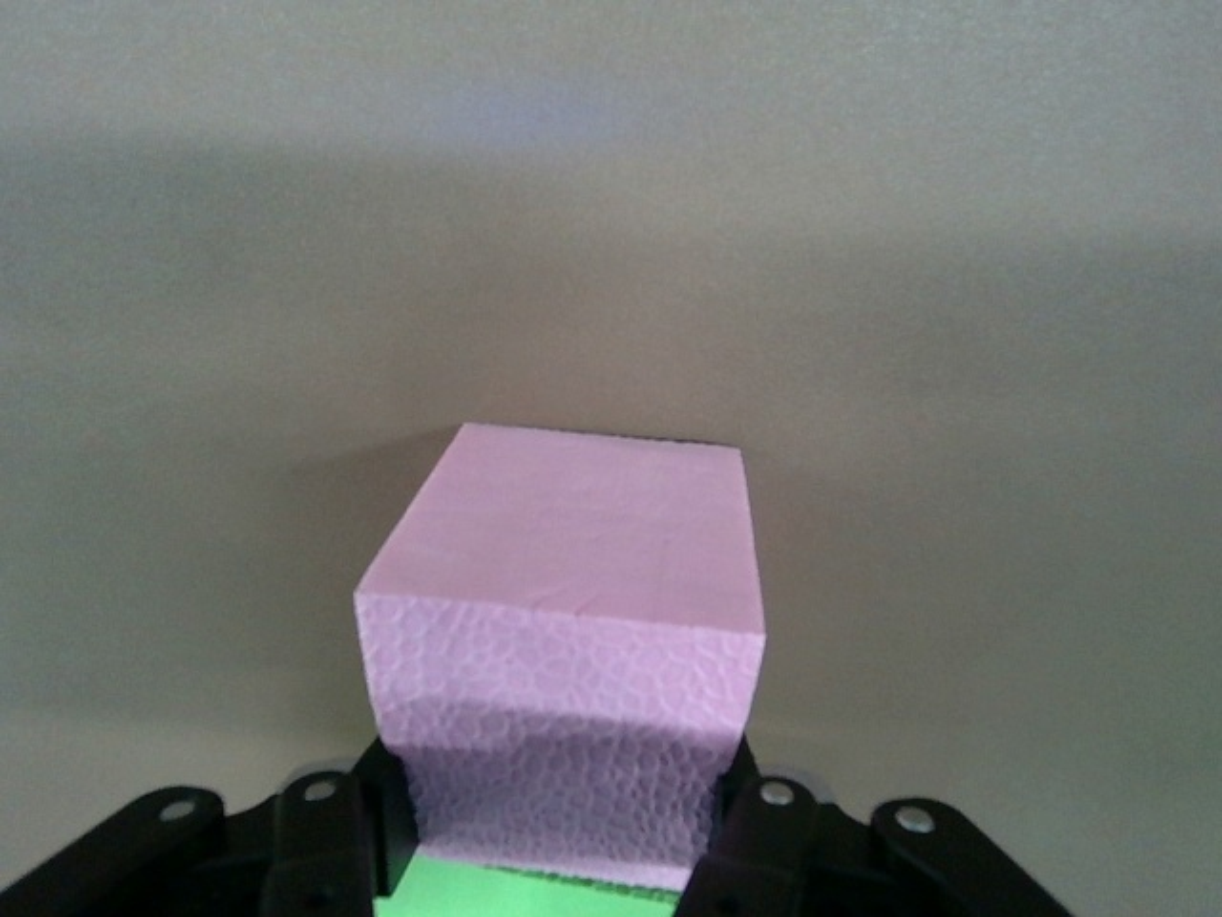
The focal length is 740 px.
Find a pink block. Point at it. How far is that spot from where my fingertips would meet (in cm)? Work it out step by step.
Where the fingertips would meet: pixel (570, 746), depth ~ 16.4 cm
Pink block: pixel (562, 612), depth ~ 10.5 cm
Ahead = object depth - fingertip depth = 10.5 - 16.4 = -5.9 cm
Right of the fingertips ~ 0.3 cm
Down from the fingertips ~ -4.2 cm
Total distance = sqrt(ahead**2 + right**2 + down**2) = sqrt((-5.9)**2 + 0.3**2 + (-4.2)**2) = 7.2 cm
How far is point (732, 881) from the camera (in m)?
0.087
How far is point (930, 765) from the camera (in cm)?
20.0
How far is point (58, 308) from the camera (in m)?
0.145
